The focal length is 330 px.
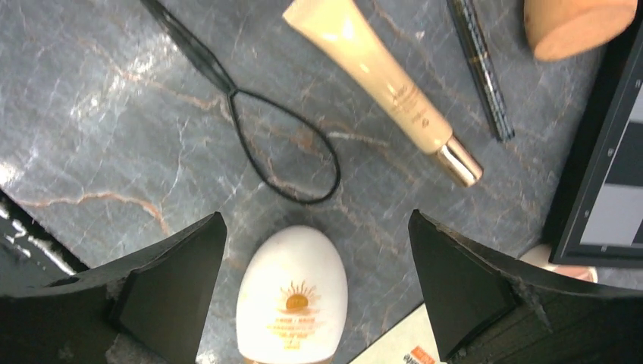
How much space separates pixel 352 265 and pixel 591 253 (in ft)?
0.468

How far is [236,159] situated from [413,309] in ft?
0.486

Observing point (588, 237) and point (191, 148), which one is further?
point (588, 237)

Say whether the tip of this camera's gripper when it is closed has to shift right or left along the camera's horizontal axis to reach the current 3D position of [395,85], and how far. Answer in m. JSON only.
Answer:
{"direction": "right", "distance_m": 0.036}

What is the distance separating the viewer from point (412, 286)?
0.208 m

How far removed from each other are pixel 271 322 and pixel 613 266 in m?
0.207

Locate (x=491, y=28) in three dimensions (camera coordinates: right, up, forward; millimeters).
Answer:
(88, 79, 166)

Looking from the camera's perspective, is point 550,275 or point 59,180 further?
point 59,180

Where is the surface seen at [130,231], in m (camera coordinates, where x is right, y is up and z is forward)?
(-0.100, -0.026, 0.173)

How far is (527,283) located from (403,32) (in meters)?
0.132

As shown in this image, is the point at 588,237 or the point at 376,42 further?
the point at 588,237

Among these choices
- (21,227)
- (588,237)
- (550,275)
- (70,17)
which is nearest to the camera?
(550,275)

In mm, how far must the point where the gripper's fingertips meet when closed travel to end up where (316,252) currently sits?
27

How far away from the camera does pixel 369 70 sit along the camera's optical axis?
149mm

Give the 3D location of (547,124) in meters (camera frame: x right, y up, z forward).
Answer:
(0.131, 0.034, 0.187)

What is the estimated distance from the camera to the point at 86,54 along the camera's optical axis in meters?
0.146

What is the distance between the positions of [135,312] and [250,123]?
107 mm

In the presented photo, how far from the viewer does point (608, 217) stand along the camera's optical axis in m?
0.187

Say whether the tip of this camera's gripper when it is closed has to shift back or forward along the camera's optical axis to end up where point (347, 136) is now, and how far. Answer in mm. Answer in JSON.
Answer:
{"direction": "forward", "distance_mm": 24}

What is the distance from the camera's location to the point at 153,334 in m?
0.085

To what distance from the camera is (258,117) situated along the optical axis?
0.538ft

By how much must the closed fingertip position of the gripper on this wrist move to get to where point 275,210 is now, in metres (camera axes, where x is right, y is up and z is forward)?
(-0.023, 0.002, 0.031)

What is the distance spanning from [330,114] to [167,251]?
0.342ft

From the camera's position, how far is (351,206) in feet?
0.609

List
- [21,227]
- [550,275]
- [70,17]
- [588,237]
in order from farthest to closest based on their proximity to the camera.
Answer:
[588,237], [21,227], [70,17], [550,275]

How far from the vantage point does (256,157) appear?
17.0cm

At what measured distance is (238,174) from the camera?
0.171 metres
